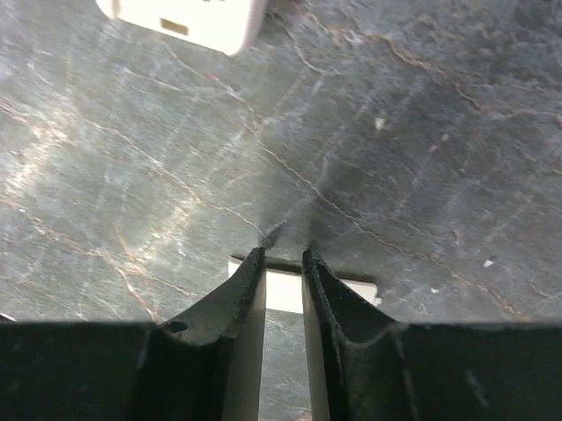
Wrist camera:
Between pixel (254, 306) and pixel (44, 81), the one that lies farther from the camera is pixel (44, 81).
In camera coordinates, pixel (130, 75) has a depth of 11.6 cm.
The depth of pixel (451, 74) is 10.2 cm.
